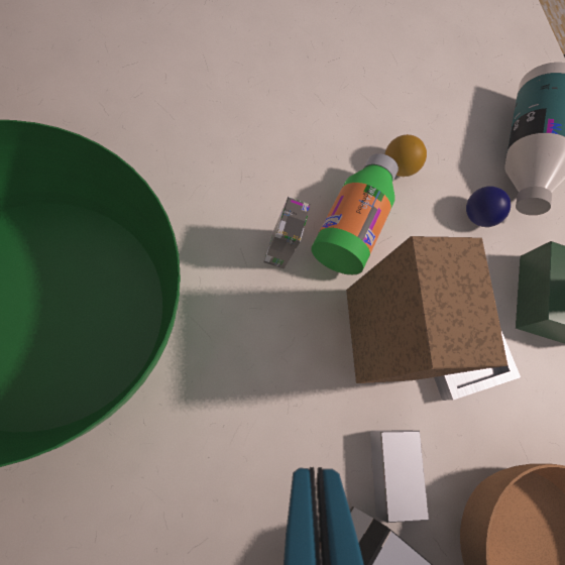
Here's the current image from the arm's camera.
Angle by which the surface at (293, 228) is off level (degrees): 0 degrees
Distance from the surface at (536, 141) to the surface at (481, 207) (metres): 0.087 m
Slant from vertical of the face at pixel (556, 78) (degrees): 64 degrees
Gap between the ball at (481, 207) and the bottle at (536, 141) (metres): 0.009 m
